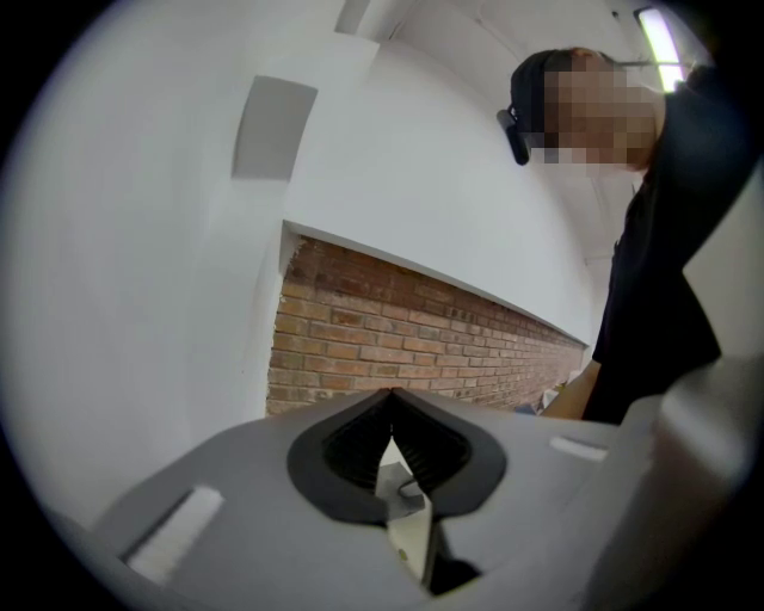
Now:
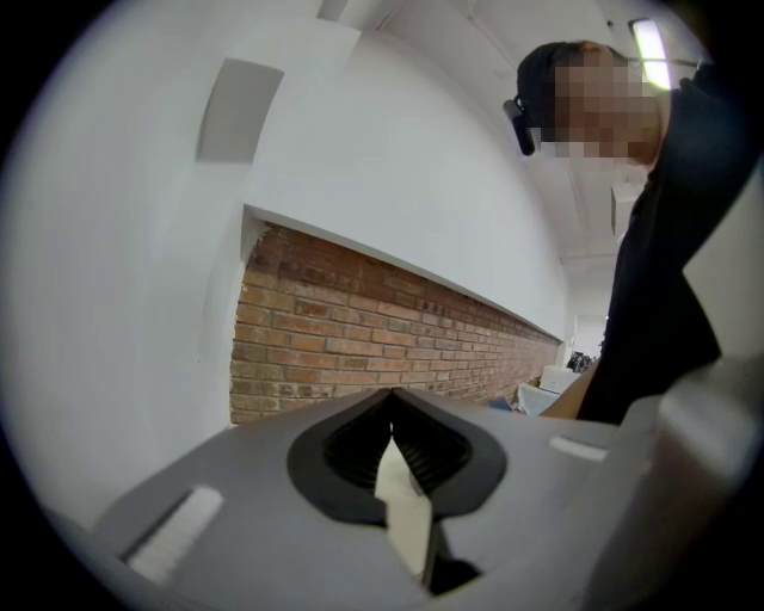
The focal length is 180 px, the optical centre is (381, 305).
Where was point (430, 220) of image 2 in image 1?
[459, 229]
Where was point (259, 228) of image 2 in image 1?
[296, 242]
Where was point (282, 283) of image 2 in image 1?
[319, 294]
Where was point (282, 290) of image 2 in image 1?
[319, 301]
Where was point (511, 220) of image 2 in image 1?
[535, 223]
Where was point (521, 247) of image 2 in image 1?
[546, 250]
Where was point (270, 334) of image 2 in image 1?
[307, 343]
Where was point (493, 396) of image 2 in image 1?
[519, 403]
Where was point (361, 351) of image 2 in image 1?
[393, 358]
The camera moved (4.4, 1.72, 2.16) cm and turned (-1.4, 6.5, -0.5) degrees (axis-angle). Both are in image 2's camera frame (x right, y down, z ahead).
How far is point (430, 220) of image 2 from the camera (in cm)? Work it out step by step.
In image 1: (459, 229)
Lens distortion: small
Without the rotation = (459, 229) rotated by (1.4, -6.5, 0.5) degrees = (437, 228)
Disparity in y = 228 - 220 = 8 px, too small to triangulate
Estimated depth ~ 63.1 cm
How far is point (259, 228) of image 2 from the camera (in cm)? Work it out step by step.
In image 1: (296, 242)
Lens distortion: too large to triangulate
Estimated depth ~ 47.4 cm
